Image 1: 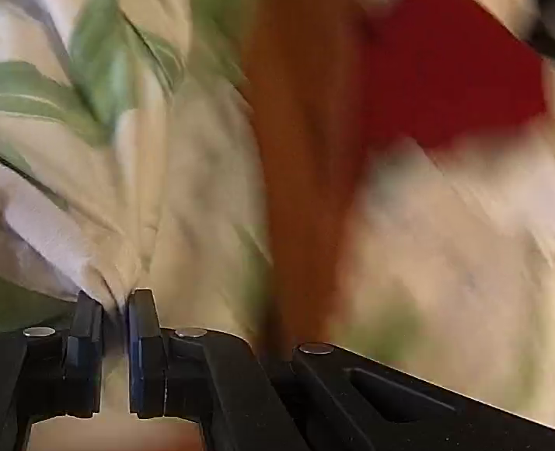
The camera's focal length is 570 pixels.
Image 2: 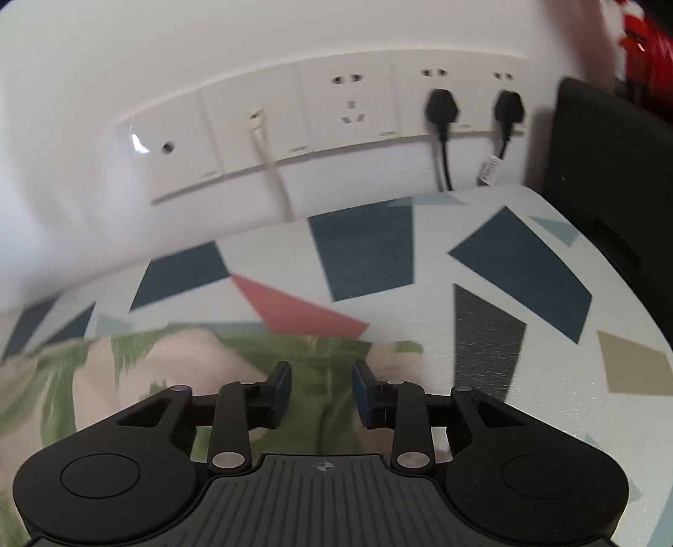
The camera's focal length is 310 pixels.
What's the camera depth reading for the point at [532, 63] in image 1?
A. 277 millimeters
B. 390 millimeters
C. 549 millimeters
A
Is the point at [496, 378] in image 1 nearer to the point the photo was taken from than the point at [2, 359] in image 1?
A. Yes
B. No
B
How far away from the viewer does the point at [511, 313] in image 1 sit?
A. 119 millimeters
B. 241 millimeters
B
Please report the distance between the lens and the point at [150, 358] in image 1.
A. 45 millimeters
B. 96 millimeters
B
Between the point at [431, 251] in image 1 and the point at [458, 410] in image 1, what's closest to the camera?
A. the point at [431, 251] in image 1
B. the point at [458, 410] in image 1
B
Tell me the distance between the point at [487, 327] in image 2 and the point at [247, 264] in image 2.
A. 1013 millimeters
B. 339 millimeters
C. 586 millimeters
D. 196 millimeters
D
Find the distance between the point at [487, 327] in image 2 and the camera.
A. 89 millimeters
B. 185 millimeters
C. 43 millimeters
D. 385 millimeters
B
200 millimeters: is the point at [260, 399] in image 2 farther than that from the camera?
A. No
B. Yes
A
